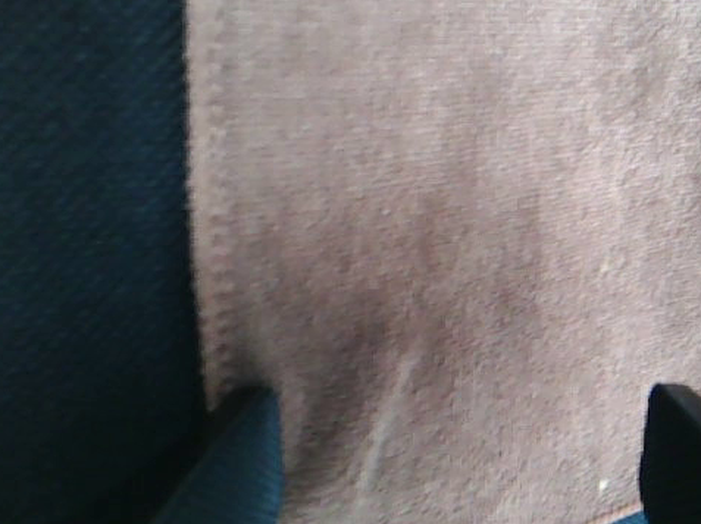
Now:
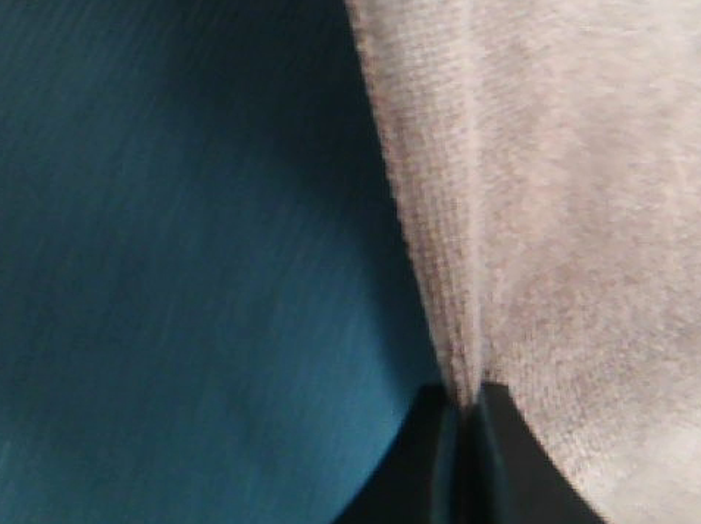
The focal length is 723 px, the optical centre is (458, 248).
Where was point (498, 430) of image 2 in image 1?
on the gripper
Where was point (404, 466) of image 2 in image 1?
on the gripper
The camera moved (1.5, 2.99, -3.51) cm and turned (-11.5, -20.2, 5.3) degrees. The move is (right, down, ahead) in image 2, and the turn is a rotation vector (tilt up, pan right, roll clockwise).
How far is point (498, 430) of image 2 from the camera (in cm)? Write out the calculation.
Same point in image 1: it moves with the camera, so can't triangulate
Estimated depth ≈ 9.9 cm
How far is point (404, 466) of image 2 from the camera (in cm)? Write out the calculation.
Same point in image 1: it moves with the camera, so can't triangulate
Estimated depth ≈ 9.0 cm
